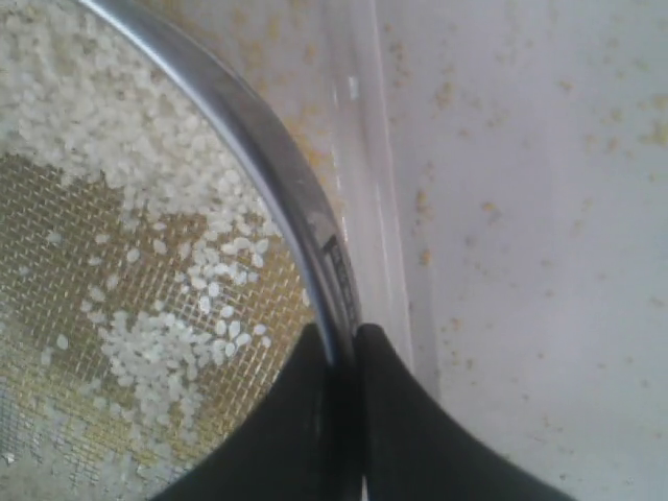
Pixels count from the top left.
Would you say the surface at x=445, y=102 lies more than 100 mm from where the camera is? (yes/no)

Yes

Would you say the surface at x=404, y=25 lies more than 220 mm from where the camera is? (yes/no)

No

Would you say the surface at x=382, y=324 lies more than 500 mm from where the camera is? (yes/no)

No

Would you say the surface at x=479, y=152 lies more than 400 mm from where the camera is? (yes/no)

No

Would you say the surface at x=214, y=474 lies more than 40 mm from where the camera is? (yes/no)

Yes

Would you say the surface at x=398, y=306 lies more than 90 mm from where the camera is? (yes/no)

Yes

